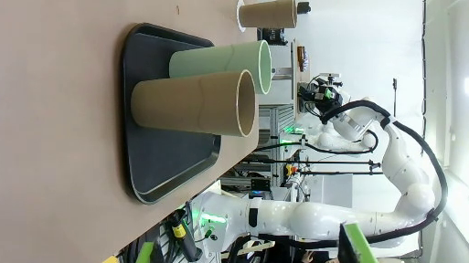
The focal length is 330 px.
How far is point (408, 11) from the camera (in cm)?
274.3
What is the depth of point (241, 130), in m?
0.400
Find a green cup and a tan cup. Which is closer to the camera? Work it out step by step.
Green cup: pixel (251, 57), depth ≈ 47.6 cm
Tan cup: pixel (217, 102), depth ≈ 38.1 cm
Comparison: 38.1 < 47.6
Closer to the camera: tan cup
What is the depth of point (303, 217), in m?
0.863
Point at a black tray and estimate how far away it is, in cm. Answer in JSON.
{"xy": [162, 157], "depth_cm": 51.1}
